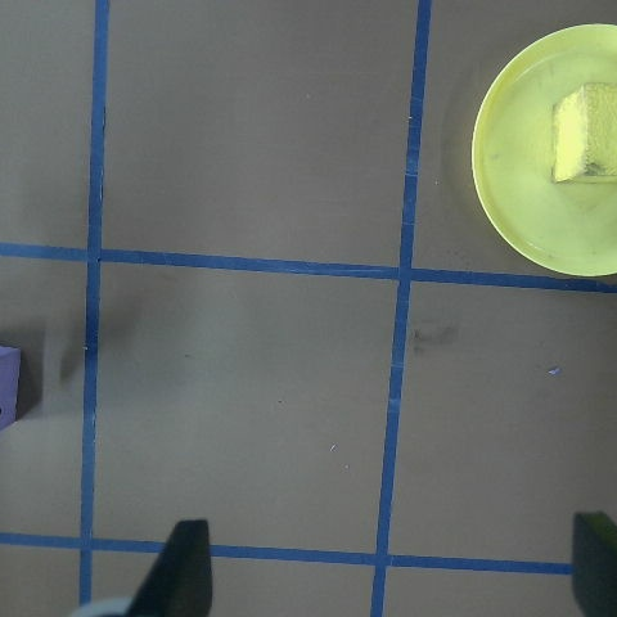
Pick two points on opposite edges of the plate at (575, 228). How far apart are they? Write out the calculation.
True span: about 18.6 cm
Opposite edges: (593, 25), (593, 275)
Span in the image = 275 - 25 = 250 px
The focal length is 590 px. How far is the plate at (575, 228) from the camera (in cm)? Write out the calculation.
Depth = focal length * true span / span in the image = 590 * 18.6 / 250 = 43.9 cm
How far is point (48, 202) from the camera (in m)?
0.461
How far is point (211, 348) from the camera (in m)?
0.476
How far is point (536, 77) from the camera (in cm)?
45.3
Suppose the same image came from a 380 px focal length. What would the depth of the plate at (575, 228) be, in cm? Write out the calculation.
Depth = focal length * true span / span in the image = 380 * 18.6 / 250 = 28.3 cm
